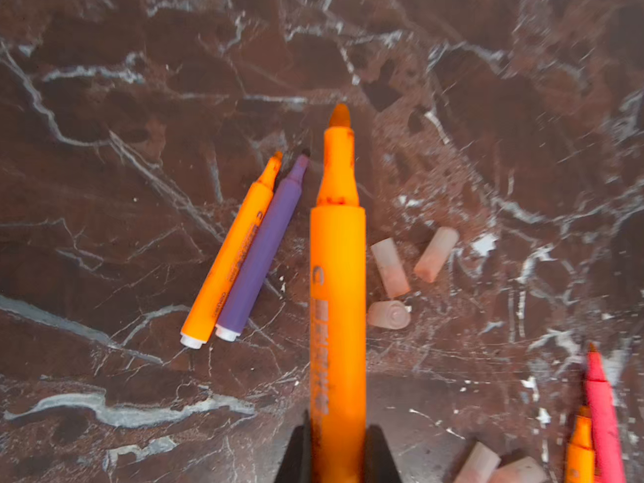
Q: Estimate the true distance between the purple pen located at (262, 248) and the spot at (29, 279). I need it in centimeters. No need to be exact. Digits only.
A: 13
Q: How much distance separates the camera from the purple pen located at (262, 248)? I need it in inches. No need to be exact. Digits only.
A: 8
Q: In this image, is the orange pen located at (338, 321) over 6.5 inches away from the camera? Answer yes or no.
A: No
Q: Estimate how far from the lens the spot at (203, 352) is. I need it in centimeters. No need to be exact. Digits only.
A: 20
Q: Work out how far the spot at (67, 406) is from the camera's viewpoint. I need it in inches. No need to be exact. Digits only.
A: 7
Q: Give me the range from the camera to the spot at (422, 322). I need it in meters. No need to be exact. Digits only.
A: 0.23
